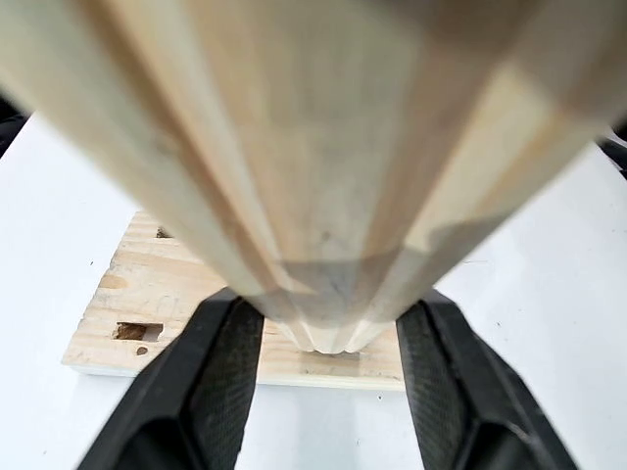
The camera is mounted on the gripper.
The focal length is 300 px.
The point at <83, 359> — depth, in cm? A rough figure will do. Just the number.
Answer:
16
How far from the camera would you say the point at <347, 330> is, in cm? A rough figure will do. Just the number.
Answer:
9
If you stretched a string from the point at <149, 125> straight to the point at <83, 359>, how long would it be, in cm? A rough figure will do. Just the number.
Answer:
17
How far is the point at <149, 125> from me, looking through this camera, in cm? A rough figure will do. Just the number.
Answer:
4
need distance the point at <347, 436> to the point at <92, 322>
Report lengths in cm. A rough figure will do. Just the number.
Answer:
15
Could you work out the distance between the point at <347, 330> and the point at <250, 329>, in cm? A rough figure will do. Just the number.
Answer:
3
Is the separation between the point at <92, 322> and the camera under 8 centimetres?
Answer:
no
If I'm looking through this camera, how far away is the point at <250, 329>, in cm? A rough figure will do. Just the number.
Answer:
8
